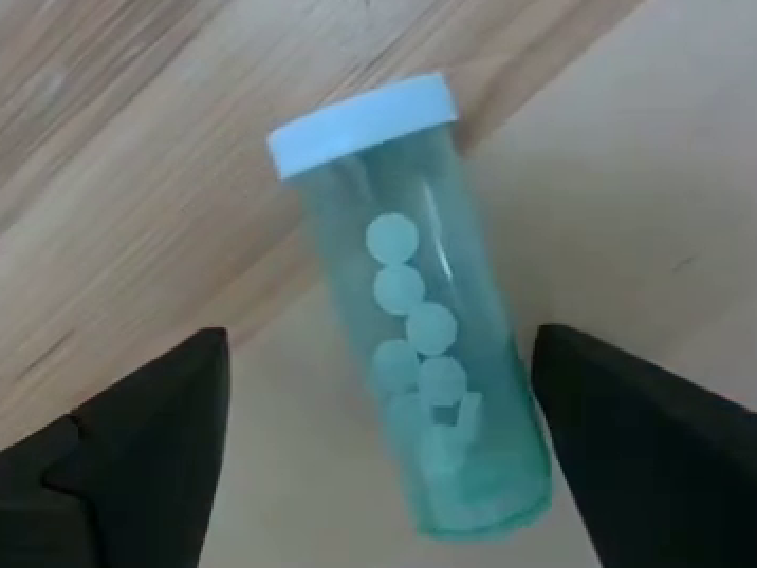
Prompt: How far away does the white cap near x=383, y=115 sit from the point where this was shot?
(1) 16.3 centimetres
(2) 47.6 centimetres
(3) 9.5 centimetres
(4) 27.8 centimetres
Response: 3

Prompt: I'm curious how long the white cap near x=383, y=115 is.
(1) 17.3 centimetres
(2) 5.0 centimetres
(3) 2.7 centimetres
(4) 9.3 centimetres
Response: 3

